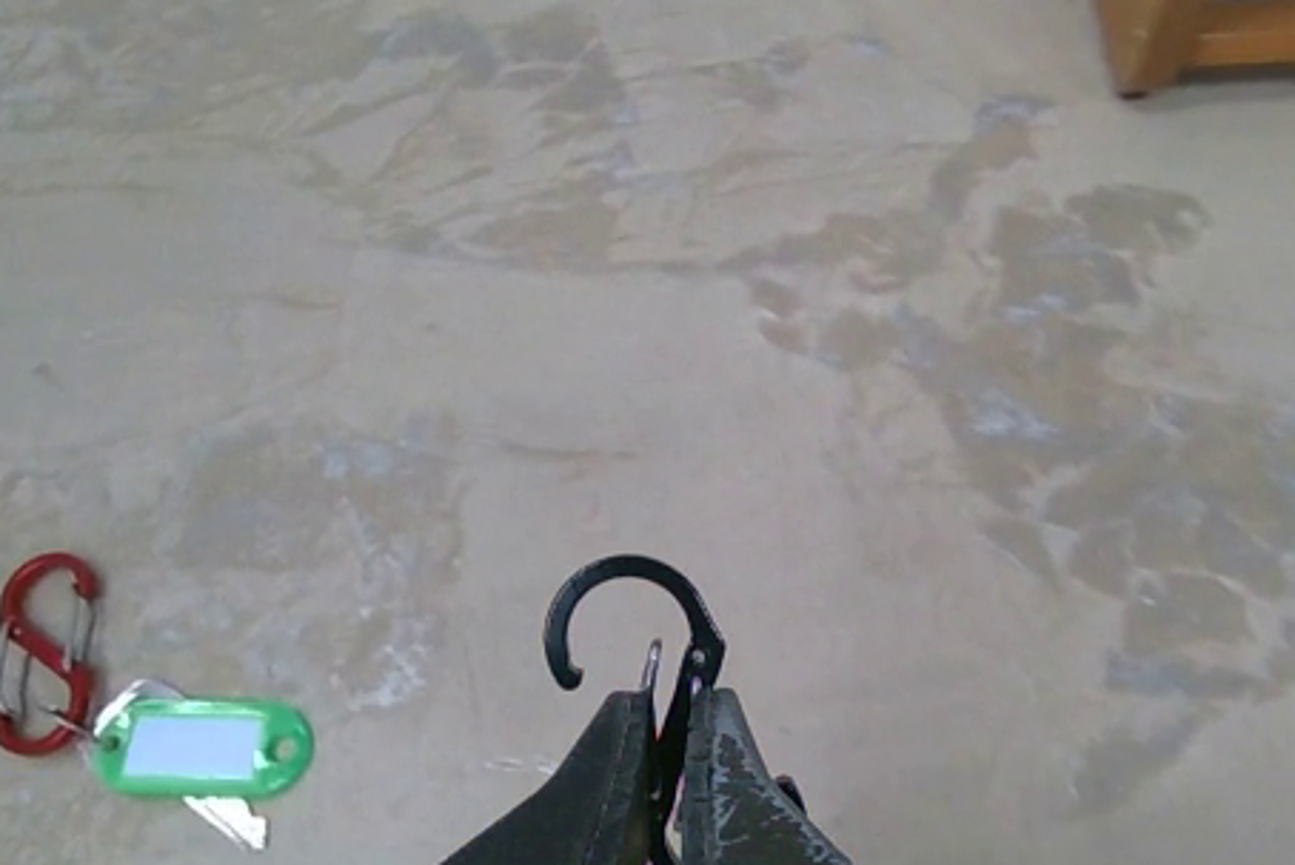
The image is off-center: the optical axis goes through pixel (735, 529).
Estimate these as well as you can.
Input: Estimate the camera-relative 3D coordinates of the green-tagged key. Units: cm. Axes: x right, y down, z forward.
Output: (-11.1, 5.0, 25.1)
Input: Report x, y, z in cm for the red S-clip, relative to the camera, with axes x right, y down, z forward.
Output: (-15.6, 3.1, 25.7)
